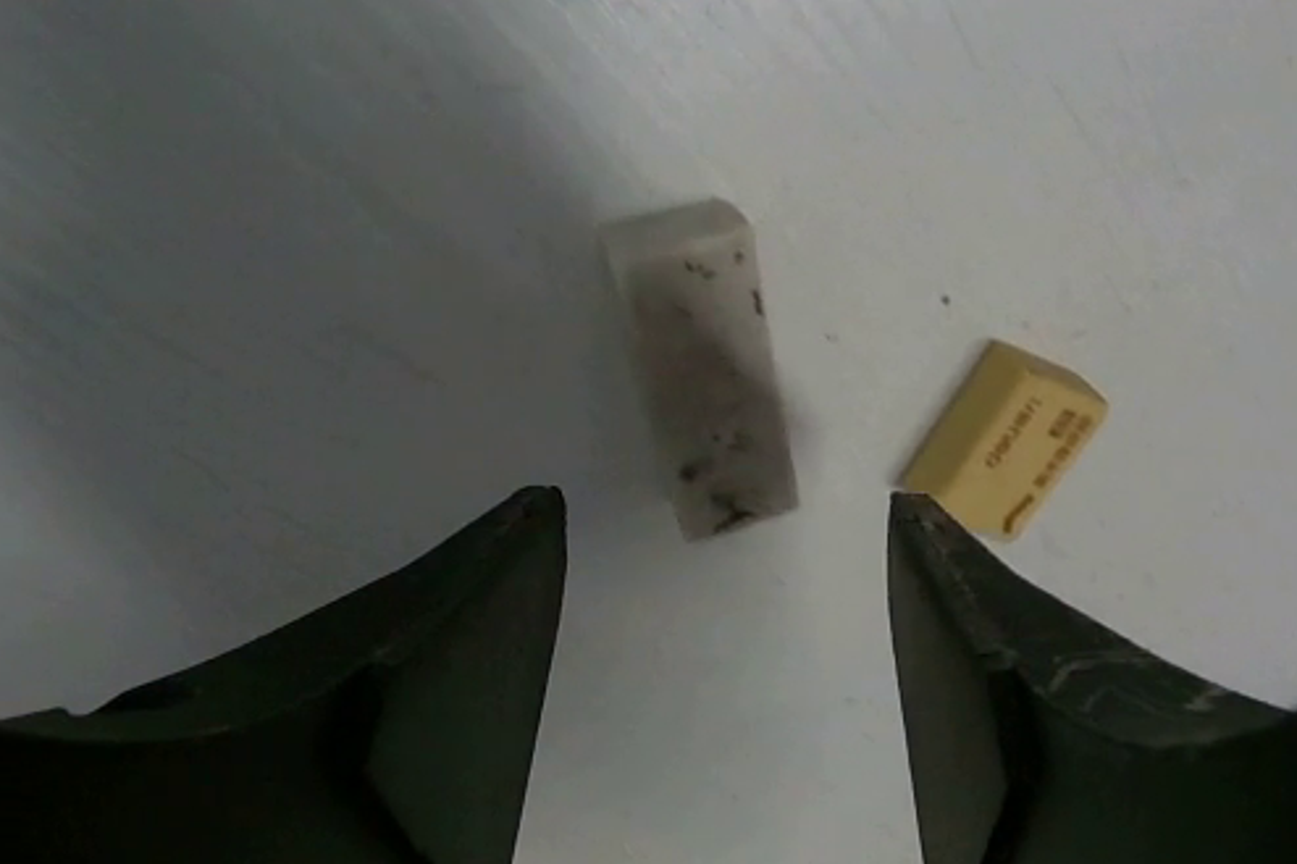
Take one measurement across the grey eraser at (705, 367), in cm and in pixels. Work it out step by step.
Real span ~ 2.1 cm
Endpoints: (639, 384), (774, 350)
Span in pixels = sqrt((774 - 639)**2 + (384 - 350)**2) = 139 px
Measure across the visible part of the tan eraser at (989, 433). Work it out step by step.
Real span ~ 2.4 cm
Endpoints: (946, 405), (1057, 479)
Span in pixels = sqrt((1057 - 946)**2 + (479 - 405)**2) = 133 px
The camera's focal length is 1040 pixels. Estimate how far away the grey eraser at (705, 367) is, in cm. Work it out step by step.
Distance = focal length * real span / span in pixels = 1040 * 2.1 / 139 = 15.7 cm
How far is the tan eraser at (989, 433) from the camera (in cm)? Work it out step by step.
Distance = focal length * real span / span in pixels = 1040 * 2.4 / 133 = 18.8 cm
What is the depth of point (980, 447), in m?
0.177
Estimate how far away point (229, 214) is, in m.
0.132
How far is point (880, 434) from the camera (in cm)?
18.5
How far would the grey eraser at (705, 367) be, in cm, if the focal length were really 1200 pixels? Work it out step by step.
Distance = focal length * real span / span in pixels = 1200 * 2.1 / 139 = 18.1 cm
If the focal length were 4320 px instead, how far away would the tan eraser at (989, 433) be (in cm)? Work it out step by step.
Distance = focal length * real span / span in pixels = 4320 * 2.4 / 133 = 78.0 cm
